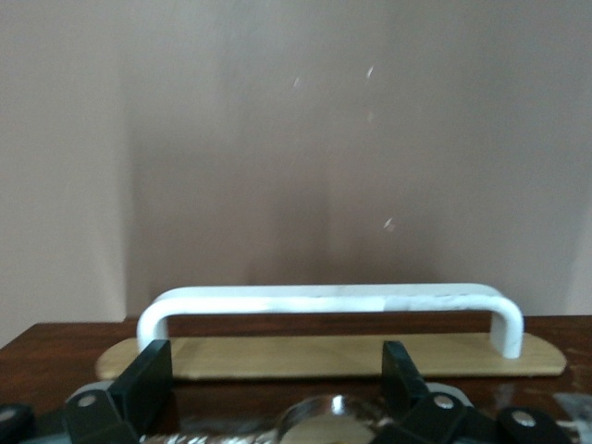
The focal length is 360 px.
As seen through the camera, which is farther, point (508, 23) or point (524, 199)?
point (524, 199)

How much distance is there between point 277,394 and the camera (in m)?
0.16

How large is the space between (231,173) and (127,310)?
16.2 cm

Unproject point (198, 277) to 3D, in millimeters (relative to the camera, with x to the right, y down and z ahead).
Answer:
(-89, 45, 317)

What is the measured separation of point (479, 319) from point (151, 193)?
0.845 feet

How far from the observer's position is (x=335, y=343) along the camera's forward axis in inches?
7.14

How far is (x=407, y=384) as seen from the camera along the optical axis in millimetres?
117

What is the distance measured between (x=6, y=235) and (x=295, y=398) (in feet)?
0.99

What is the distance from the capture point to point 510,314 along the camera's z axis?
163 mm

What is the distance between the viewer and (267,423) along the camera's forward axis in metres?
0.14

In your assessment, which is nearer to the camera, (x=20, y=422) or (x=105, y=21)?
(x=20, y=422)

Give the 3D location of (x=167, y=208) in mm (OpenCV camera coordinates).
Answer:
(-110, -15, 300)

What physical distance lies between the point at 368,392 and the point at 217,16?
26.4 centimetres

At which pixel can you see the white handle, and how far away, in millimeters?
(324, 297), 158 millimeters

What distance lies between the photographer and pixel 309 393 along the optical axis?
0.16m

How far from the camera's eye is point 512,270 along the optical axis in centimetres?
31.6

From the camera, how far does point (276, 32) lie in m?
0.26

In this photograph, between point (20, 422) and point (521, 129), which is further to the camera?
point (521, 129)
